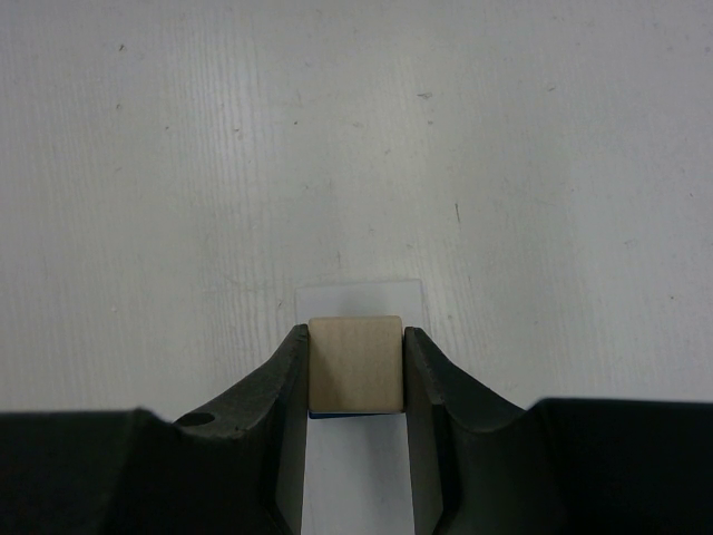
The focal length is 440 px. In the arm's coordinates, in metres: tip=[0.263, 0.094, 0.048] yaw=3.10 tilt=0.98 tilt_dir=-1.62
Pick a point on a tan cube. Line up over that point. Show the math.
Tan cube: at (355, 368)
Where the gripper would land: (361, 327)
Offset right in the picture ≈ -0.001 m
Offset up in the picture ≈ -0.012 m
Picture right, in the arm's axes = (cos(yaw), sin(yaw)) = (cos(3.10), sin(3.10)) = (-0.999, 0.042)
Picture up, in the arm's axes = (-sin(yaw), cos(yaw)) = (-0.042, -0.999)
Move = offset right × picture right + offset up × picture up = -0.001 × (-0.999, 0.042) + (-0.012) × (-0.042, -0.999) = (0.002, 0.012) m
Target = tip + move = (0.263, 0.094) + (0.002, 0.012) = (0.265, 0.106) m
Length of the move = √(0.002² + 0.012²) = 0.012 m
Already lined up (within 0.02 m)? 0.012 < 0.02, so yes
